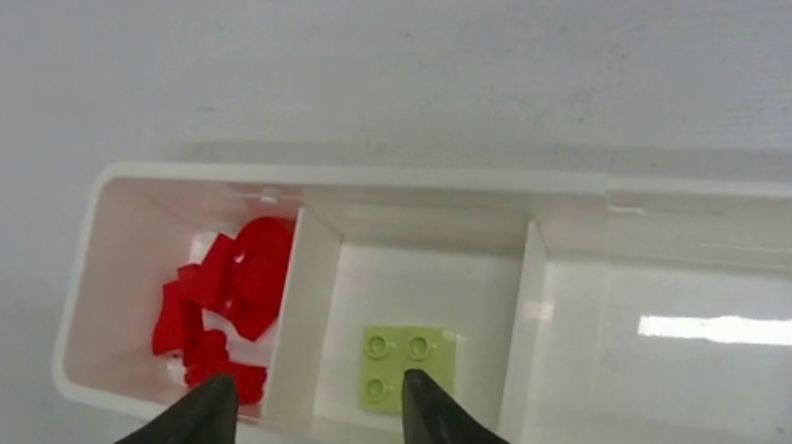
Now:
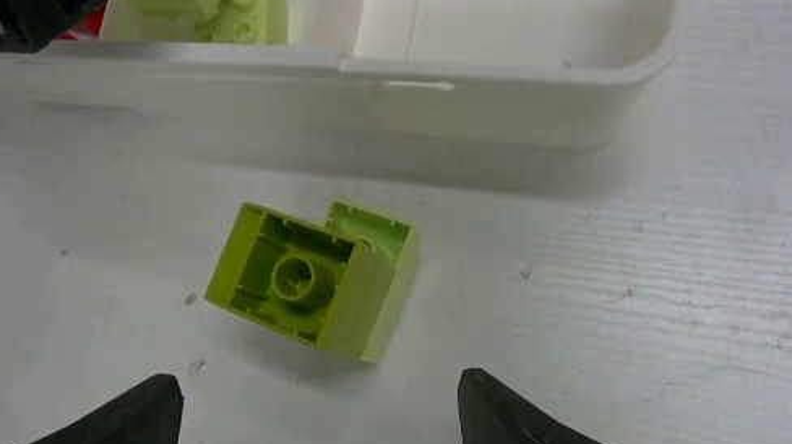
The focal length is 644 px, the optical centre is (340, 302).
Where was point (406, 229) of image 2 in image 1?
out of view
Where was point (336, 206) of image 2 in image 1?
out of view
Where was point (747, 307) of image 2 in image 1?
out of view
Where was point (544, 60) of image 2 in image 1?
[751, 421]
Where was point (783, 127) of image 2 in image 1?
out of view
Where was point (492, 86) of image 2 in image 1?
out of view
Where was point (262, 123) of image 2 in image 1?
out of view
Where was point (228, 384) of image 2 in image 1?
out of view
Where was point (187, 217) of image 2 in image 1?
out of view
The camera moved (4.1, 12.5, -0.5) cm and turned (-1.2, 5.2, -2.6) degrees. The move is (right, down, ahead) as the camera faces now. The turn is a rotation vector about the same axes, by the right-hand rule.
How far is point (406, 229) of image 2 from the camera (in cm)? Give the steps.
Match in image 1: out of view, so can't triangulate
Depth: about 20.8 cm
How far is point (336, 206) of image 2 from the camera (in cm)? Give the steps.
Match in image 1: out of view, so can't triangulate
Depth: about 21.8 cm
